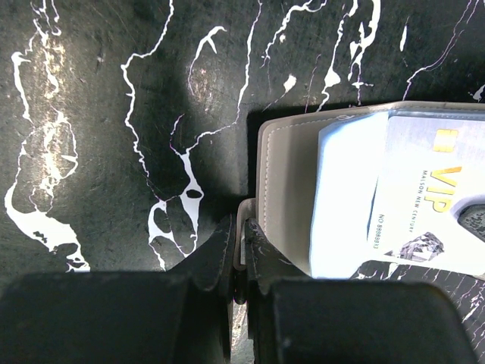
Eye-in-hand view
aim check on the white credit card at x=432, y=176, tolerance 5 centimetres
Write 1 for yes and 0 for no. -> 0
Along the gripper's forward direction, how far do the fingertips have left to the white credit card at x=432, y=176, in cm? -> roughly 1.7 centimetres
